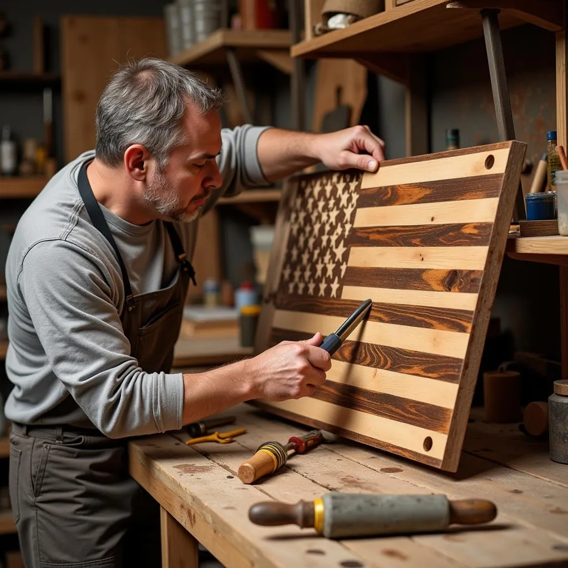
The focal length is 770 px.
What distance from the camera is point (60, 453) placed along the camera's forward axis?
1741 mm

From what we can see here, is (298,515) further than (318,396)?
No

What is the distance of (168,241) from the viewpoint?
6.18ft

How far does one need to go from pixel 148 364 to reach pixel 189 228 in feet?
1.27

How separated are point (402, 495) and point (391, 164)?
2.43 feet

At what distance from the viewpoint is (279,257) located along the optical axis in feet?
6.49

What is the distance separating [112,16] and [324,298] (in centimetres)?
315

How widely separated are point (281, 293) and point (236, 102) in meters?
1.87

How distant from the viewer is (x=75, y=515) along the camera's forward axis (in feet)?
5.63

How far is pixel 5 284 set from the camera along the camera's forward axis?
4.25 meters

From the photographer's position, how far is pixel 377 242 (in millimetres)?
1603

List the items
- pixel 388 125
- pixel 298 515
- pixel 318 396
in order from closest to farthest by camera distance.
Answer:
pixel 298 515, pixel 318 396, pixel 388 125

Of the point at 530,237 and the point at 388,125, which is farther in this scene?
the point at 388,125

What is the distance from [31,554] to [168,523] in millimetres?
489

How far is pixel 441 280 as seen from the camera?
4.59 feet

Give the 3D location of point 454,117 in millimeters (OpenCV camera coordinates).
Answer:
(449, -441, 2037)

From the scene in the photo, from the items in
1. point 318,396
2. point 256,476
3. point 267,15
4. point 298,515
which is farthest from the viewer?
point 267,15

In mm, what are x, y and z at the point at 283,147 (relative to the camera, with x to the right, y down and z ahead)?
(-1, -353, 1990)

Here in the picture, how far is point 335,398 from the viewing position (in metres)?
1.60

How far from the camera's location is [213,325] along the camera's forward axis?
3.21 meters

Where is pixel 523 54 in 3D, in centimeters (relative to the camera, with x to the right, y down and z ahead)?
(55, -52, 176)

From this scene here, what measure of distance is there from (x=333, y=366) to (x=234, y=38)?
5.84 ft

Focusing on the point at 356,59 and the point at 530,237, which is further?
the point at 356,59
